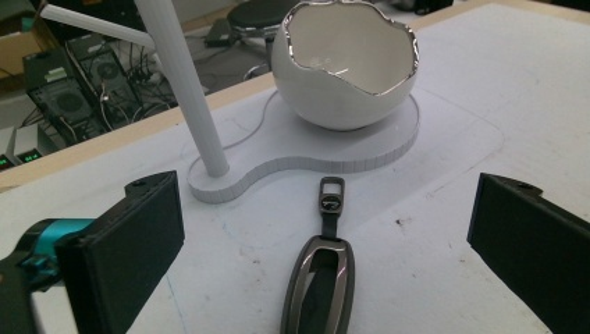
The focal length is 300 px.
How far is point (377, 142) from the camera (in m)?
0.287
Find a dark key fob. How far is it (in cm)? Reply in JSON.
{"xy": [320, 279], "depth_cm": 19.6}
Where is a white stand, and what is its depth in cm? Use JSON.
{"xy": [306, 148], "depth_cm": 28.6}
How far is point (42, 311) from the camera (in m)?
0.202
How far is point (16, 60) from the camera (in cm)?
176.3
